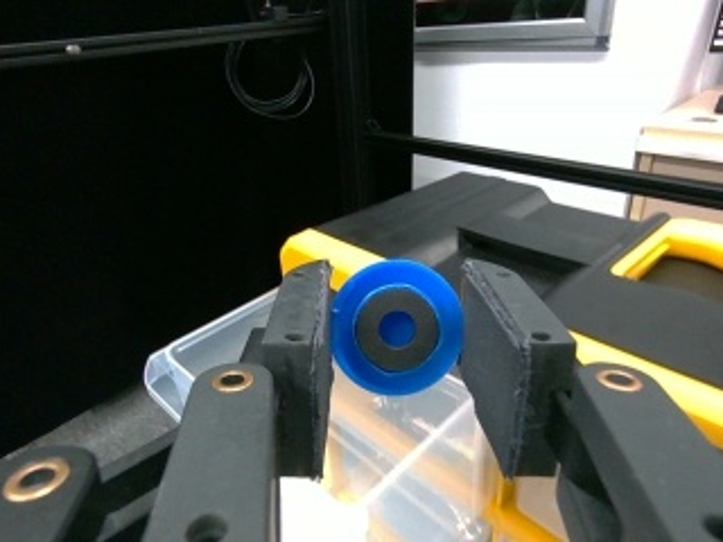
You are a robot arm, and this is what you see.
i need the depth for the point at <125, 48>
(Unit: inches) Format: JSON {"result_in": 39.7}
please estimate depth for the point at <254, 188>
(Unit: inches) Format: JSON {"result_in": 55.1}
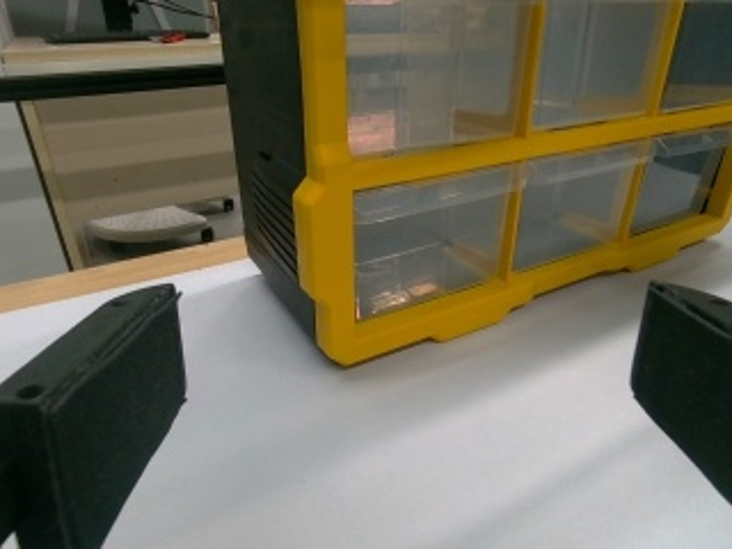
i need the depth for the point at <184, 431>
(Unit: inches) Format: JSON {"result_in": 9.9}
please estimate depth for the cabinet seen at <417, 161>
(Unit: inches) Format: JSON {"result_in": 10.2}
